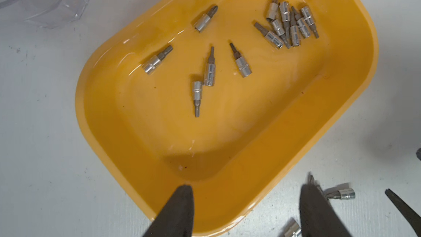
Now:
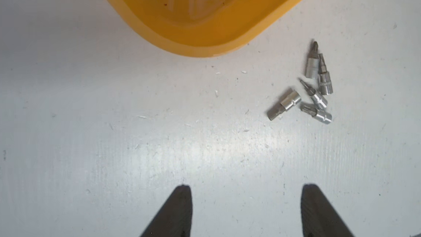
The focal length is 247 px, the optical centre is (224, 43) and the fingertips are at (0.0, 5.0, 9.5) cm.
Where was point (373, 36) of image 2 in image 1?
[368, 159]
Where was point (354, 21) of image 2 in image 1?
[347, 149]
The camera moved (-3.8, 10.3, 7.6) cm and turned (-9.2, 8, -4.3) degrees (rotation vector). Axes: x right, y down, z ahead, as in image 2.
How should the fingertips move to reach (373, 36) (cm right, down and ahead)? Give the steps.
Same point in image 1: (368, 159)
Lens distortion: small, but non-square pixels can throw off triangulation
Depth ≈ 27.3 cm
Right of the camera ≈ 16.3 cm
Down from the camera ≈ -0.8 cm
Offset = (right, down, depth) - fingertips = (16.3, -0.8, 27.3) - (0.0, 5.0, 9.5) = (16.3, -5.8, 17.8) cm
Between the fingers? no
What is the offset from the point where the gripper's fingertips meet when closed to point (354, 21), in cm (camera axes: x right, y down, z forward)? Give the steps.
Same point in image 1: (347, 149)
Lens distortion: small, but non-square pixels can throw off triangulation
Depth ≈ 26.2 cm
Right of the camera = (x - centre x) × depth / focal length = (354 - 224) × 26.2 / 247 = 13.8 cm
Down from the camera = (y - centre y) × depth / focal length = (21 - 43) × 26.2 / 247 = -2.3 cm
Offset = (right, down, depth) - fingertips = (13.8, -2.3, 26.2) - (0.0, 5.0, 9.5) = (13.8, -7.3, 16.7) cm
Between the fingers? no
